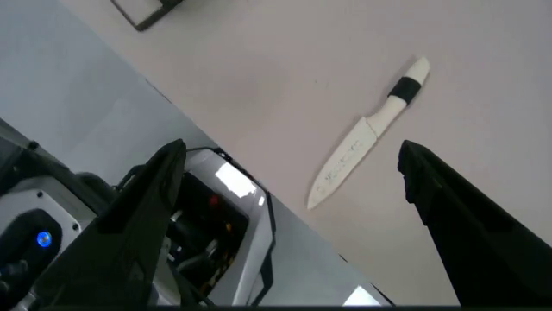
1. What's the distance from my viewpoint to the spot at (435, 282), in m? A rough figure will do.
Approximately 0.27m
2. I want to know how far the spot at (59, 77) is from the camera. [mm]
Approximately 1197mm
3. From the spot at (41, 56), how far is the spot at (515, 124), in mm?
Approximately 1608mm
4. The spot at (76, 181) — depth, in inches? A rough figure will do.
Approximately 14in
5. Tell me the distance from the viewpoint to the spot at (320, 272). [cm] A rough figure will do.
Approximately 99cm
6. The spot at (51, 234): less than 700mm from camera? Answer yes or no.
Yes
